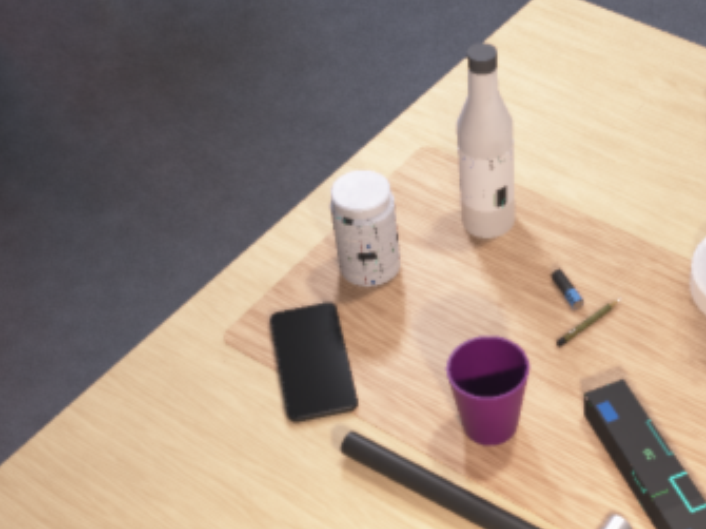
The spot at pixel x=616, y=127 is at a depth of 163 centimetres.
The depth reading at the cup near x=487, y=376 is 133 centimetres.
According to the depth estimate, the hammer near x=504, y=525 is 123 centimetres from the camera.
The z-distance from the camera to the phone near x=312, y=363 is 140 centimetres.
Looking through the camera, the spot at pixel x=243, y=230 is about 248 centimetres away.
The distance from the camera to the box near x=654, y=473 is 123 centimetres.
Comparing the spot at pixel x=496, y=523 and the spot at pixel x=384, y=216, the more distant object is the spot at pixel x=384, y=216.
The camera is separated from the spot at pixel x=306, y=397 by 137 centimetres.
